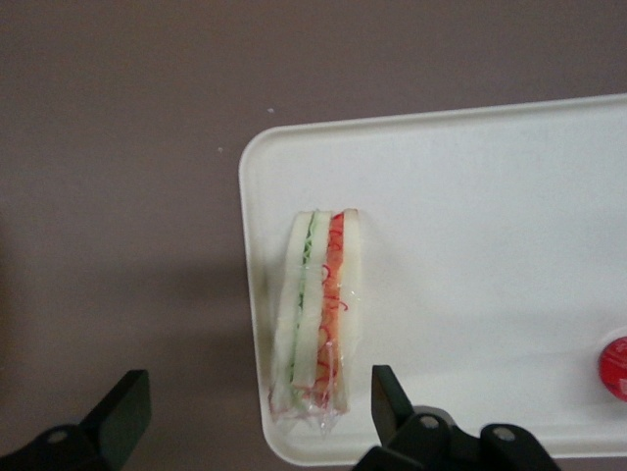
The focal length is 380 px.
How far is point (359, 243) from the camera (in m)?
0.290
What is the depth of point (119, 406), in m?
0.119
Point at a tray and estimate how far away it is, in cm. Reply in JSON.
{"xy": [470, 216], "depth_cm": 29.1}
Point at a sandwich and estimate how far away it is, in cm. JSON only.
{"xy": [317, 313], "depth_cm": 23.8}
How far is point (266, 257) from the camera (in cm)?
30.5
